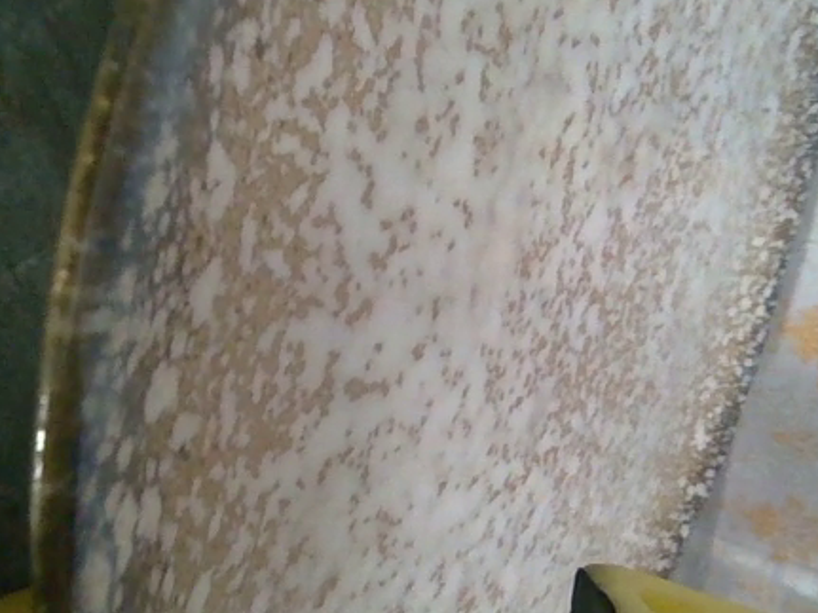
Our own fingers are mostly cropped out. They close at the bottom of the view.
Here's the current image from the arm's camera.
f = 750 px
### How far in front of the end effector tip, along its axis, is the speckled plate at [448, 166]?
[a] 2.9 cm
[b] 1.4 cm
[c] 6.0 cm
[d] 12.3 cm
a

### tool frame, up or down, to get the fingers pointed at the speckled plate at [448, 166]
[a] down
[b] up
b

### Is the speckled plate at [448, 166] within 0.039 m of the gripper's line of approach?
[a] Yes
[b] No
b

